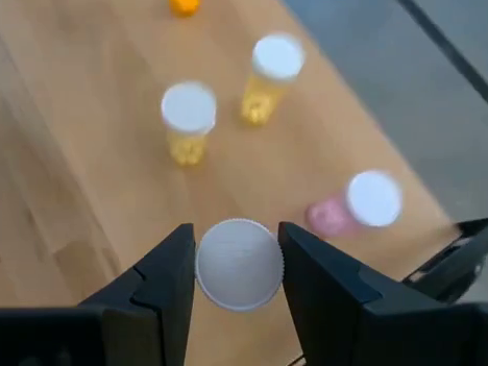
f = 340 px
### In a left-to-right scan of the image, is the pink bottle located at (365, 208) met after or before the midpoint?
after

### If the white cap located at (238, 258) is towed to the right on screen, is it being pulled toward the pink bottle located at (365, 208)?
yes

